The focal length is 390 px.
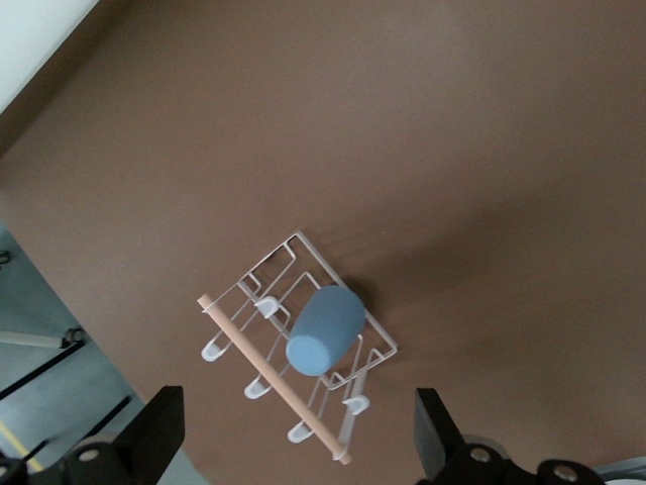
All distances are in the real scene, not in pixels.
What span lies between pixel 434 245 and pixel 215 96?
34.5 cm

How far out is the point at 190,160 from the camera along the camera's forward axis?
1.808 ft

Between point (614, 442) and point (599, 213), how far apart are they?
1.068 ft

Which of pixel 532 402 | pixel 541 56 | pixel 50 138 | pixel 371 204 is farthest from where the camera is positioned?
pixel 50 138

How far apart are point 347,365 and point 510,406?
23.7 centimetres

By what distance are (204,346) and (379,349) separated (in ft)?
0.971

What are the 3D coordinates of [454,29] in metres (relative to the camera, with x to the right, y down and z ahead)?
(0.140, -0.236, 0.421)

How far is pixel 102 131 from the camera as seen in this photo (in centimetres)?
57.2

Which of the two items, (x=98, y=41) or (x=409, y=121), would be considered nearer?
(x=409, y=121)

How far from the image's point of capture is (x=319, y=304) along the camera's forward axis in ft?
1.550

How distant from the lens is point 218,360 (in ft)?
2.166

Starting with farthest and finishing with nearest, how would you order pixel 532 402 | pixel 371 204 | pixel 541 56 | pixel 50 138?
1. pixel 50 138
2. pixel 532 402
3. pixel 371 204
4. pixel 541 56

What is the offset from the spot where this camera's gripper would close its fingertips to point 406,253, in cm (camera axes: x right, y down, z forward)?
(11.6, -5.4, 35.2)

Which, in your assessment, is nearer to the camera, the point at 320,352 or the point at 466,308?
the point at 320,352

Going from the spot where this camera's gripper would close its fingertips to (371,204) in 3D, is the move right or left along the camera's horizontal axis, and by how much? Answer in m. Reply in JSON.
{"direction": "right", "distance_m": 0.070}

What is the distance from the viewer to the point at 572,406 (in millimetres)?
528

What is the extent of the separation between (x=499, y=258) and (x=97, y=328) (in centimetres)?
68.5

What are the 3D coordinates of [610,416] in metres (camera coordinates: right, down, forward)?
(0.380, 0.227, 0.519)

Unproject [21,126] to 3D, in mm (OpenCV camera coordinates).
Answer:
(-476, -188, 606)

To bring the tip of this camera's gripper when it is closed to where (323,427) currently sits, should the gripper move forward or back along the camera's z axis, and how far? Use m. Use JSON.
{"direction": "forward", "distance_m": 0.269}

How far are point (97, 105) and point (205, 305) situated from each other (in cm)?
36.6

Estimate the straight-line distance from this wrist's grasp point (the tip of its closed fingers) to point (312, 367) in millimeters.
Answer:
265

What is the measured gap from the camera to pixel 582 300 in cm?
48.0

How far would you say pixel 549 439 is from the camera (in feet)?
1.813

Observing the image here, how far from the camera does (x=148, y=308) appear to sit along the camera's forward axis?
66.1 centimetres

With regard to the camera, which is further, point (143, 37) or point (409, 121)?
point (143, 37)

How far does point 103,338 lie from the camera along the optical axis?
28.07 inches
